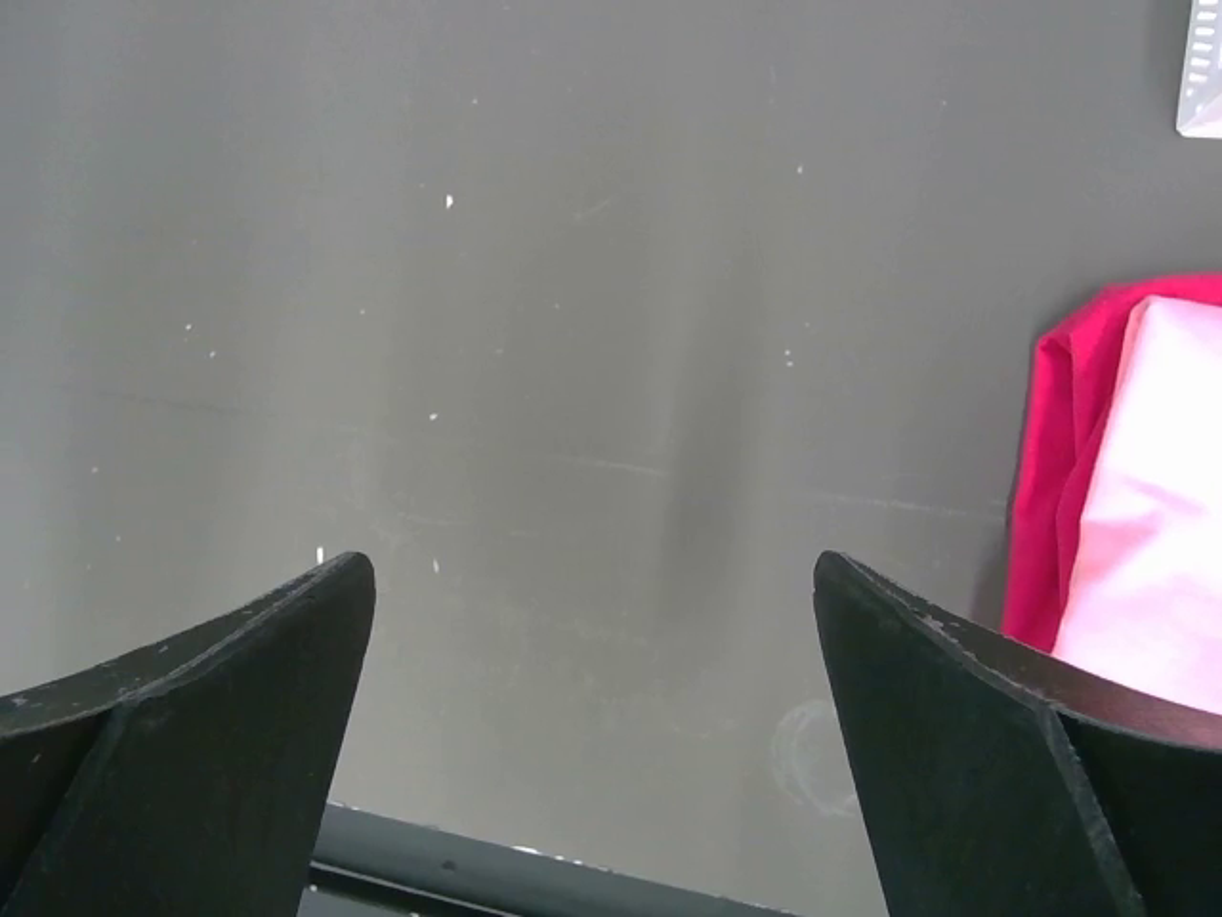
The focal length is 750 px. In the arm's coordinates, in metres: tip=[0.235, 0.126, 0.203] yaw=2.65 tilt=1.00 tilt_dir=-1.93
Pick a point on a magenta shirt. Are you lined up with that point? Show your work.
Magenta shirt: at (1051, 480)
Going straight down, the gripper lands at: (683, 557)
Offset right in the picture ~ 0.151 m
Offset up in the picture ~ 0.032 m
Picture right, in the arm's axes = (cos(yaw), sin(yaw)) = (cos(2.65), sin(2.65)) = (-0.882, 0.472)
Picture up, in the arm's axes = (-sin(yaw), cos(yaw)) = (-0.472, -0.882)
Move = offset right * picture right + offset up * picture up = 0.151 * (-0.882, 0.472) + 0.032 * (-0.472, -0.882) = (-0.148, 0.043) m
Goal = tip + move = (0.235, 0.126) + (-0.148, 0.043) = (0.087, 0.169) m
Distance to move = sqrt((-0.148)**2 + 0.043**2) = 0.154 m
Lined up (within 0.02 m)? 0.154 >= 0.02, so no
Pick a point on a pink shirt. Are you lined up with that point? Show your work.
Pink shirt: at (1163, 537)
Going straight down, the gripper lands at: (683, 557)
Offset right in the picture ~ 0.171 m
Offset up in the picture ~ 0.007 m
Picture right, in the arm's axes = (cos(yaw), sin(yaw)) = (cos(2.65), sin(2.65)) = (-0.882, 0.472)
Picture up, in the arm's axes = (-sin(yaw), cos(yaw)) = (-0.472, -0.882)
Move = offset right * picture right + offset up * picture up = 0.171 * (-0.882, 0.472) + 0.007 * (-0.472, -0.882) = (-0.154, 0.075) m
Goal = tip + move = (0.235, 0.126) + (-0.154, 0.075) = (0.081, 0.201) m
Distance to move = sqrt((-0.154)**2 + 0.075**2) = 0.171 m
Lined up (within 0.02 m)? 0.171 >= 0.02, so no
